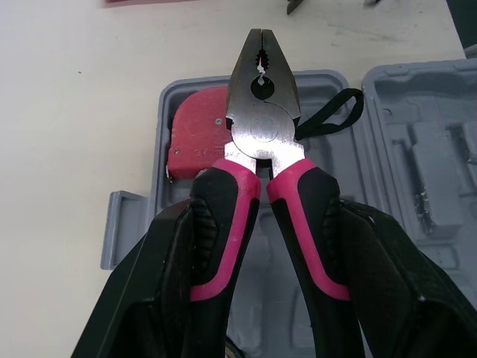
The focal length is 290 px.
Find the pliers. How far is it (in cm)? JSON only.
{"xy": [264, 113], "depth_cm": 10.8}
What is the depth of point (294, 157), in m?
0.101
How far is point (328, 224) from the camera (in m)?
0.080
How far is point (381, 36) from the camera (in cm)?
21.6
